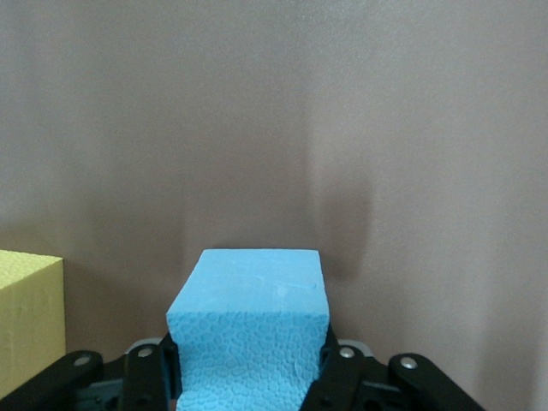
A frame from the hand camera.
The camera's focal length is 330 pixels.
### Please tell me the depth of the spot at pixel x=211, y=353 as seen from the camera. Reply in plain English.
Estimated at 120 mm.

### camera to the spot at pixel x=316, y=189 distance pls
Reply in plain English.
Somewhere near 165 mm.

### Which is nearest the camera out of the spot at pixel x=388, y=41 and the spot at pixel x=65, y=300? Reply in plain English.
The spot at pixel x=388, y=41 sits closer.

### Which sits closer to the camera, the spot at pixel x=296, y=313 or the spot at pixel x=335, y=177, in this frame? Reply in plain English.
The spot at pixel x=296, y=313, it seems.

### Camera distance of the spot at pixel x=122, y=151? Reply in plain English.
It's about 168 mm away.

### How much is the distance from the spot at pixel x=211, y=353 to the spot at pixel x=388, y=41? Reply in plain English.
About 151 mm.

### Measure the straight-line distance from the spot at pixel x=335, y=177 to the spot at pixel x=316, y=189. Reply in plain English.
Just about 11 mm.

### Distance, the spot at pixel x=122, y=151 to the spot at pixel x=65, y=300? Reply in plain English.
Close to 94 mm.

